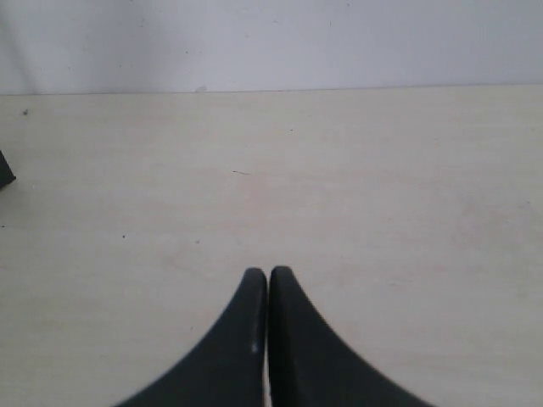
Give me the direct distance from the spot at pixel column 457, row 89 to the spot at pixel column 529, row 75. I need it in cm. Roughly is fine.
~11 cm
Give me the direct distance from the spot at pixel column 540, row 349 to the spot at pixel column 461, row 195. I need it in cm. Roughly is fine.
~18 cm
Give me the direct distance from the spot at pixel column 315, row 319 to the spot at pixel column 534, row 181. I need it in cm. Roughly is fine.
~44 cm
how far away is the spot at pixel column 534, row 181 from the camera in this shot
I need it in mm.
~438 mm
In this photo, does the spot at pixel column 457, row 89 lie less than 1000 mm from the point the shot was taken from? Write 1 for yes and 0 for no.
1
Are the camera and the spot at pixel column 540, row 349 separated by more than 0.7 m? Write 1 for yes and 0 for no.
0
